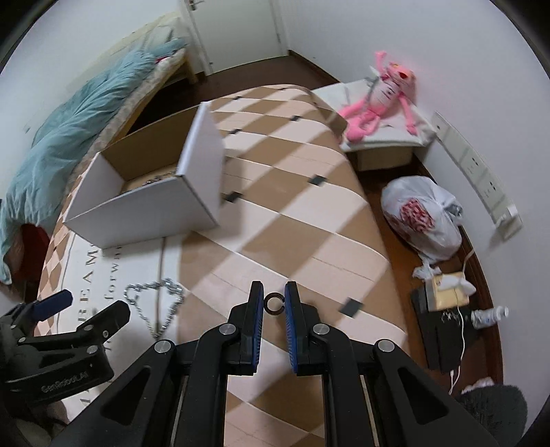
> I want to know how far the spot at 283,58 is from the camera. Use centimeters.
It's 170.6 centimeters away.
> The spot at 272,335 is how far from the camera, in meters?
The spot at 272,335 sits about 0.139 meters away.
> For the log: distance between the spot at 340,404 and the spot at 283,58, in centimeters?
Estimated: 256.3 centimeters.
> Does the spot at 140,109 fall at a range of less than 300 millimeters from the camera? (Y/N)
N
